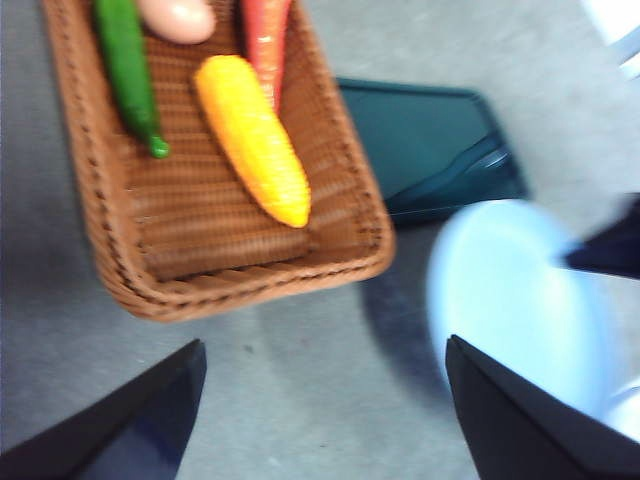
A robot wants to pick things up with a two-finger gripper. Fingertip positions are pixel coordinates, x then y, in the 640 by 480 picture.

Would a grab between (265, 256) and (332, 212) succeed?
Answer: No

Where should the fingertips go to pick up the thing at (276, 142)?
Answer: [[183, 134], [296, 151]]

